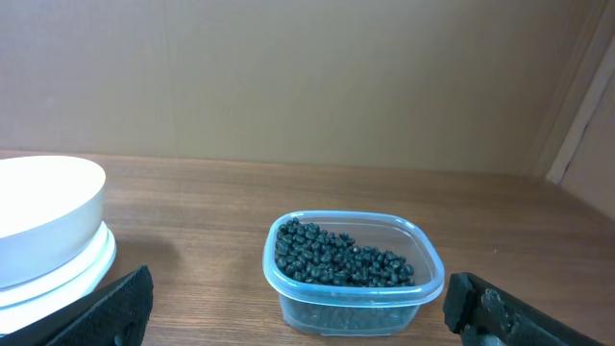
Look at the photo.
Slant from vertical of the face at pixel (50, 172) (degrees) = 17°
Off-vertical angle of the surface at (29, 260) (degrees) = 16°
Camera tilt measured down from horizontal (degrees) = 26°
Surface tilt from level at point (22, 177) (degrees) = 70°
